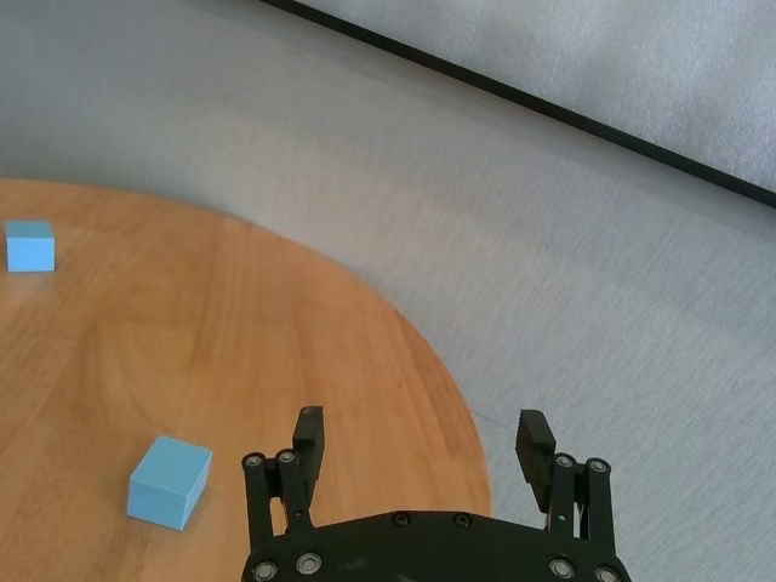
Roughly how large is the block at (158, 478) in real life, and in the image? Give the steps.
Real size ≈ 3.6 cm
Edges: (134, 471), (202, 493)
Apparent size = sqrt((202 - 134)^2 + (493 - 471)^2) = 71 px
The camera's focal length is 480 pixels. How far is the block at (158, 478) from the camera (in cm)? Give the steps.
Distance from the camera = focal length * real size / apparent size = 480 * 3.6 / 71 = 24.3 cm
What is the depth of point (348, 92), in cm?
50.4
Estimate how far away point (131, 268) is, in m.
0.432
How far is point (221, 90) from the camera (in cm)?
54.2
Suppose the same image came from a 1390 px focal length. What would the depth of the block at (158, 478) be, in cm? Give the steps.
Distance from the camera = focal length * real size / apparent size = 1390 * 3.6 / 71 = 70.5 cm
